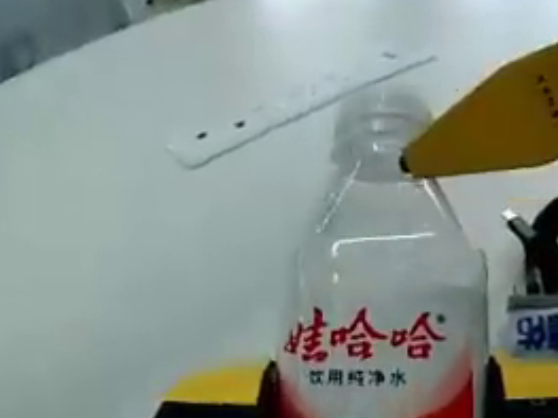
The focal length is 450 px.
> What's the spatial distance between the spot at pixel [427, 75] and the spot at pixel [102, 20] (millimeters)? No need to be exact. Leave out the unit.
882
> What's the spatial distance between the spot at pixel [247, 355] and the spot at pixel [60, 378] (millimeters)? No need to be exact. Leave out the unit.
105
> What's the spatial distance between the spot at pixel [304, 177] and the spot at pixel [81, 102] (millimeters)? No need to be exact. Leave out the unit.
353
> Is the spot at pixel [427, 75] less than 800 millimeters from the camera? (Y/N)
Y.
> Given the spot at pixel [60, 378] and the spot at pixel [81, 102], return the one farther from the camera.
spot at pixel [81, 102]
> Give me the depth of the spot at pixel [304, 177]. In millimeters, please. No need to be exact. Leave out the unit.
310
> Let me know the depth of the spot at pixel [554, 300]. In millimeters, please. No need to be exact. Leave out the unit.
168
